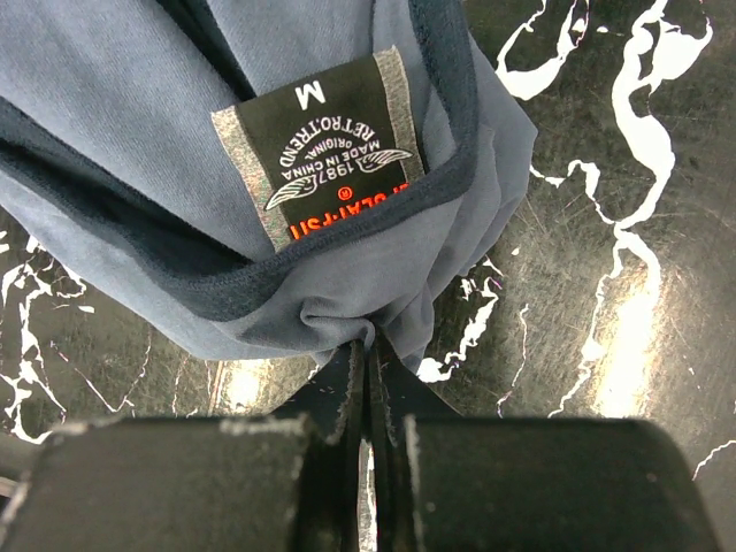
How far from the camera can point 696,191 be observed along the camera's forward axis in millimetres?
143

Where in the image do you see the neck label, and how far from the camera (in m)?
(316, 150), 0.100 m

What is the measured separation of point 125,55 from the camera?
94mm

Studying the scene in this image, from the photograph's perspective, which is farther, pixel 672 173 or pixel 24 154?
pixel 672 173

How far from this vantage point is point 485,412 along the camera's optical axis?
0.16 metres

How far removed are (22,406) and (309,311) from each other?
152mm

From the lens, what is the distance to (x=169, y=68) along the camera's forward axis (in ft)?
0.32

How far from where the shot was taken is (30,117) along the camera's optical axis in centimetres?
9.8

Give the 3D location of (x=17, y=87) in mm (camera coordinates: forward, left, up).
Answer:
(92, 73, 40)

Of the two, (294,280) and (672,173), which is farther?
(672,173)

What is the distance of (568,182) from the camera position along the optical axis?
0.484ft

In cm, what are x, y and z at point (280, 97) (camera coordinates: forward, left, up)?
(9.4, 1.9, 3.8)

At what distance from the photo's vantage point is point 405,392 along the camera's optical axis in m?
0.09

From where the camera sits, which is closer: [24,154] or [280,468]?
[280,468]

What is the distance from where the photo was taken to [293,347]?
0.433 feet

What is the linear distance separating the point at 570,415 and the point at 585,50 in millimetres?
122

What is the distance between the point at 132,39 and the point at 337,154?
49mm

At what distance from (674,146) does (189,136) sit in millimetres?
144
